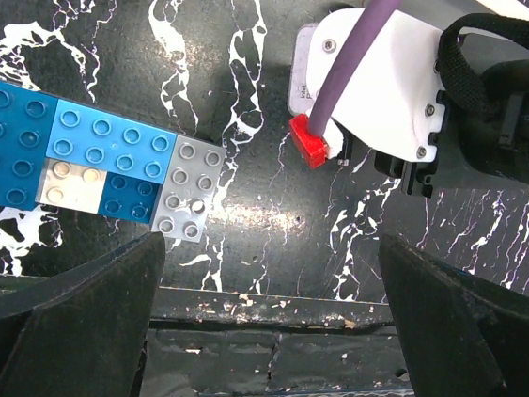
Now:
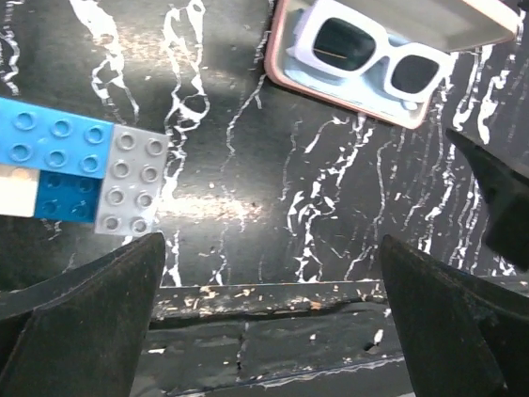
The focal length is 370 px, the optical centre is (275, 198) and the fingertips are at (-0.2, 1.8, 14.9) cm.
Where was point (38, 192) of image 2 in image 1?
[103, 191]
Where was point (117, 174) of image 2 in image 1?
[176, 181]
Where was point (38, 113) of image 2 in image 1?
[113, 121]
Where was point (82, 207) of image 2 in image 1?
[140, 208]
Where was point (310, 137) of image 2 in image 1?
[359, 158]
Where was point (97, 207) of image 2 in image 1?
[154, 210]
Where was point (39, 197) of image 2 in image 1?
[104, 196]
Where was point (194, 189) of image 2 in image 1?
[242, 200]
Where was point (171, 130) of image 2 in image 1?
[226, 142]
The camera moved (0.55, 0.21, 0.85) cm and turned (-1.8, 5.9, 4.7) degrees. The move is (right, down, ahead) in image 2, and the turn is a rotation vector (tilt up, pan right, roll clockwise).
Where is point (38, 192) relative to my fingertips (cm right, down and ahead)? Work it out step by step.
In image 1: (103, 191)
Lens distortion: small, but there's too little parallax to triangulate reliably
Depth by eye ≈ 20.9 cm
Right of the camera ≈ -13.6 cm
Down from the camera ≈ -0.4 cm
From the fingertips = (right, down, depth) − fingertips = (-13.6, -0.4, 20.9) − (-0.2, 1.8, 14.9) = (-13.4, -2.2, 6.0) cm
Between the fingers? no
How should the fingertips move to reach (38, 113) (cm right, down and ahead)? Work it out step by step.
In image 1: (113, 121)
Lens distortion: too large to triangulate
Depth by eye ≈ 18.3 cm
Right of the camera ≈ -12.0 cm
Down from the camera ≈ -4.3 cm
From the fingertips = (right, down, depth) − fingertips = (-12.0, -4.3, 18.3) − (-0.2, 1.8, 14.9) = (-11.8, -6.1, 3.4) cm
Between the fingers? no
